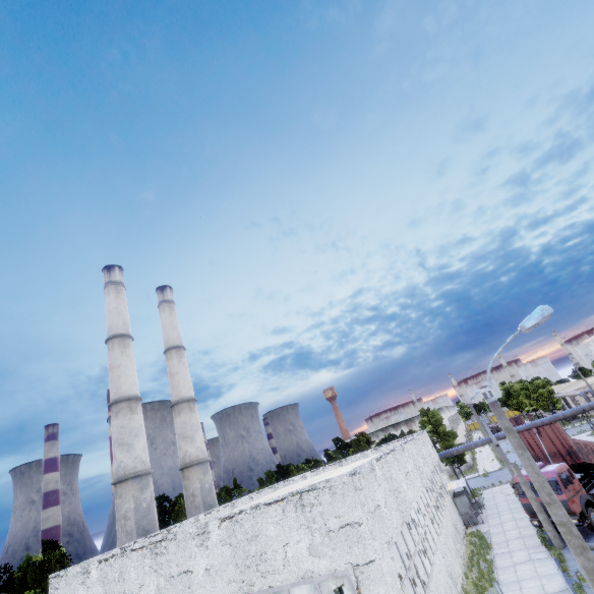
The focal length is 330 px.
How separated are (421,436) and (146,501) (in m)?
23.8

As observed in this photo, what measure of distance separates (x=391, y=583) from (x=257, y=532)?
17.0 feet

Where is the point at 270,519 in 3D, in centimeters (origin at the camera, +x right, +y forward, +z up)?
(-109, 1267, -893)

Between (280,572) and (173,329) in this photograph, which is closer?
(280,572)

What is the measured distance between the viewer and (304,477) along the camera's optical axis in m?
38.1

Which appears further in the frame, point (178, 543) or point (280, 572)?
point (178, 543)

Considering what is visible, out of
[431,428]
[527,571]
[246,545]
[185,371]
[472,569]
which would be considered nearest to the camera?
[246,545]

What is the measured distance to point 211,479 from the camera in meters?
30.6

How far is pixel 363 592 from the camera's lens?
10.6 m

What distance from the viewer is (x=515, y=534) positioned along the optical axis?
74.2 ft

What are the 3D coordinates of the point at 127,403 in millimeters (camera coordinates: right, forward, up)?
(-14521, 27259, -9260)

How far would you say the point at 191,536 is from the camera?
1395 centimetres

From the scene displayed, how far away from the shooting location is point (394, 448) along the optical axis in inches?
765

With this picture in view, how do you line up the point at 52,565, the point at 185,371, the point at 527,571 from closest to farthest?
1. the point at 527,571
2. the point at 52,565
3. the point at 185,371

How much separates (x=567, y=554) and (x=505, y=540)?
16.9ft

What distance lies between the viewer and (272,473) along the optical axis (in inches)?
1953

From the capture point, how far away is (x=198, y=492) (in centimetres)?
2914

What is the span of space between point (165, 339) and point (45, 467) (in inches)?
2829

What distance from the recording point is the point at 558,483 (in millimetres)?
21085

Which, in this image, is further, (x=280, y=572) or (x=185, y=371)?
(x=185, y=371)

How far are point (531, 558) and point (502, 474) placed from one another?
26.3 meters

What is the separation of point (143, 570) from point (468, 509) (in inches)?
1017

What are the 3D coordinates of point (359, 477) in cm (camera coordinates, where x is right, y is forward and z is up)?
(244, 1265, -719)
